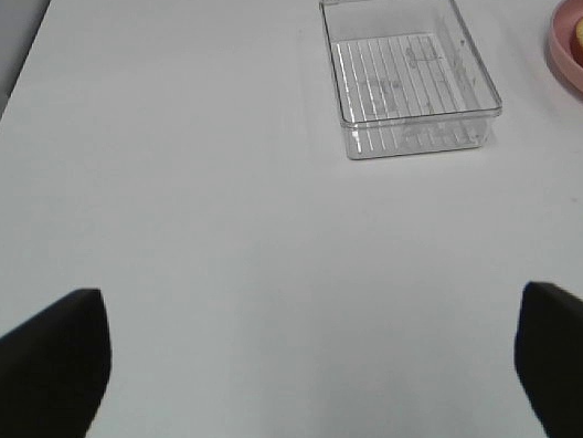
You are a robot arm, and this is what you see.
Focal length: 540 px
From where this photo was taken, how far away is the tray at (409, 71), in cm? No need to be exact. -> That's 54 centimetres.
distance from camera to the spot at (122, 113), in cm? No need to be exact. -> About 53 centimetres.
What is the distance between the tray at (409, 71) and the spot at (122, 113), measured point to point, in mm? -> Roughly 287 millimetres in a straight line.
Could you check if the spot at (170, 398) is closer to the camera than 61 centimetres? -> yes
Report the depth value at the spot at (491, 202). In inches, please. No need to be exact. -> It's roughly 17 inches from the lens.
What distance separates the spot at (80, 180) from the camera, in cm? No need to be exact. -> It's about 48 centimetres away.
